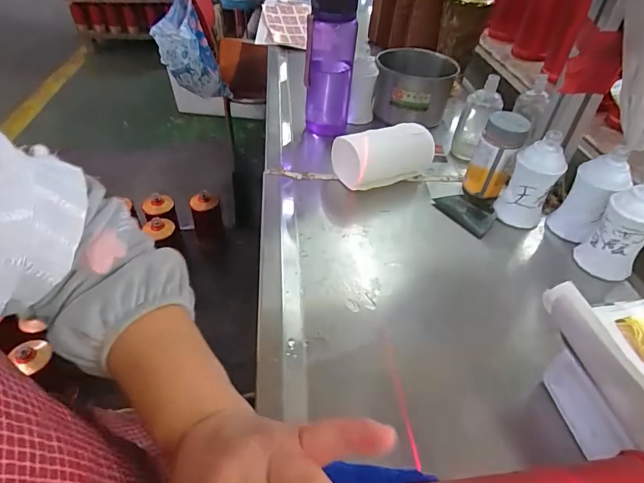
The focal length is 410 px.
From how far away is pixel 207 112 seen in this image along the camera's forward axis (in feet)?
7.021

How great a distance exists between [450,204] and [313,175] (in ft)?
0.630

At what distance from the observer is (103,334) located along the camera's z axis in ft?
0.879

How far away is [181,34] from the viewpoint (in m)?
1.184

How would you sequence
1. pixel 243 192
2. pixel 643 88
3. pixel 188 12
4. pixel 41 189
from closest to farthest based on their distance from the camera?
1. pixel 41 189
2. pixel 643 88
3. pixel 188 12
4. pixel 243 192

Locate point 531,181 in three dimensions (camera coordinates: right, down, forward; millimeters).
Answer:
(254, -73, 516)

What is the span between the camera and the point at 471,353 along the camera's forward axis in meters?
0.716

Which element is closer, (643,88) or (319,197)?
(643,88)

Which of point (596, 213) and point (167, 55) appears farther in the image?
point (167, 55)

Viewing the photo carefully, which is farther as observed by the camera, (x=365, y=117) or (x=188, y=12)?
(x=188, y=12)

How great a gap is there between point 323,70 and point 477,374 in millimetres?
557

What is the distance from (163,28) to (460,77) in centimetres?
87.6

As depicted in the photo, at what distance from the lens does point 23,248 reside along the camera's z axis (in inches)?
9.17

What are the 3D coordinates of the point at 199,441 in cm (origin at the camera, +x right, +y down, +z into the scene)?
(-6.8, 11.1, 22.6)

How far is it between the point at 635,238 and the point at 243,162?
1636mm

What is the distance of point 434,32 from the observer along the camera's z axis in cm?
95.6

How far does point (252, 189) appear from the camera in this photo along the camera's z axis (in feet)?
6.350

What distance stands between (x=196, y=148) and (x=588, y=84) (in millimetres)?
1616

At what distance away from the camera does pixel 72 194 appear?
0.932 ft

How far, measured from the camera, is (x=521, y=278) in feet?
2.095

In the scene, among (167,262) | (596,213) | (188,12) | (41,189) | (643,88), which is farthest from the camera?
(188,12)

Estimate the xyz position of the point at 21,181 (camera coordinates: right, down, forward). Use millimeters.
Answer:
(-187, -37, 250)

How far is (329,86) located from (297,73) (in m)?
0.403
